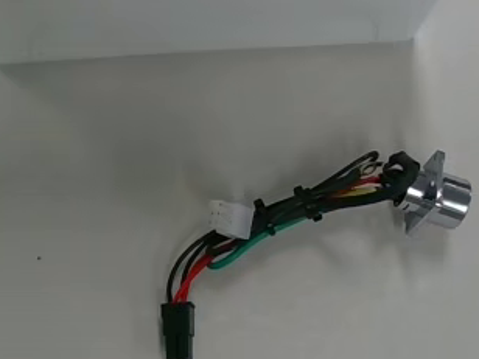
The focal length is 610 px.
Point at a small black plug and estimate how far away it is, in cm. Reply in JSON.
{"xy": [178, 325], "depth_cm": 27.6}
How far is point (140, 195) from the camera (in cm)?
31.0
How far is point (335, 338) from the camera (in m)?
0.289
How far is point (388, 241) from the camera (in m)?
0.307
